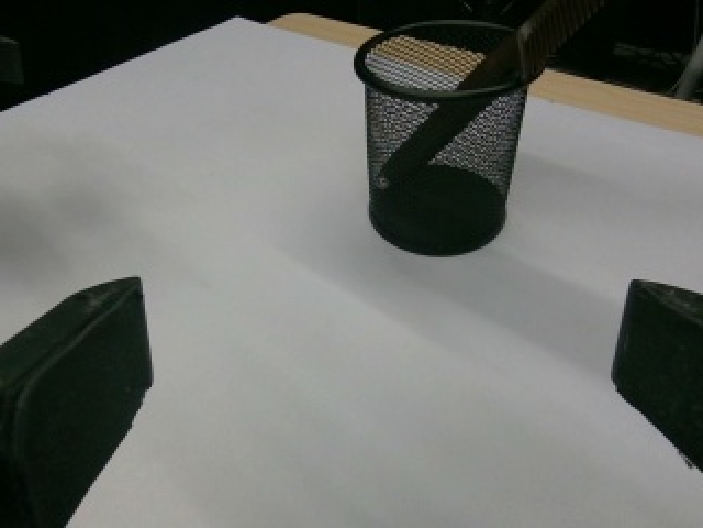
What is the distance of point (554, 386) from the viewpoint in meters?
0.21

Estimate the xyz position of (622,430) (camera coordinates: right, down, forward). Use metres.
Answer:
(0.110, 0.067, 0.196)

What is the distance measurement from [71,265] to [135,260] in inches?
1.57

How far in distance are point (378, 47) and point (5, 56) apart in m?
0.21

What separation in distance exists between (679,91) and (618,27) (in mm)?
266

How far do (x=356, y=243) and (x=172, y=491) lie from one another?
159mm

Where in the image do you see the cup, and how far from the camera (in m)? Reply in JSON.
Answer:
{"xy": [438, 166], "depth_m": 0.231}

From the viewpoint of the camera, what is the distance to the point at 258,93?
43.0 cm

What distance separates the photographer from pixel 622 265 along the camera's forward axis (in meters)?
0.26

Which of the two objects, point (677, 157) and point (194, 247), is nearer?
point (194, 247)

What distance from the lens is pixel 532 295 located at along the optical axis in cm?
24.8

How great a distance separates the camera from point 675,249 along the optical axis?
264 mm

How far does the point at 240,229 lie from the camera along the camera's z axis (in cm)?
29.9

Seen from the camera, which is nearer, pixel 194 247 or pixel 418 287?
pixel 418 287

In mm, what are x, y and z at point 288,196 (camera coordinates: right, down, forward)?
(-42, -45, 320)

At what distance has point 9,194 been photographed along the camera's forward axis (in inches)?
13.46

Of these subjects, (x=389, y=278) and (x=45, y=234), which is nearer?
(x=389, y=278)

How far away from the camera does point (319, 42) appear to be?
50.1 centimetres
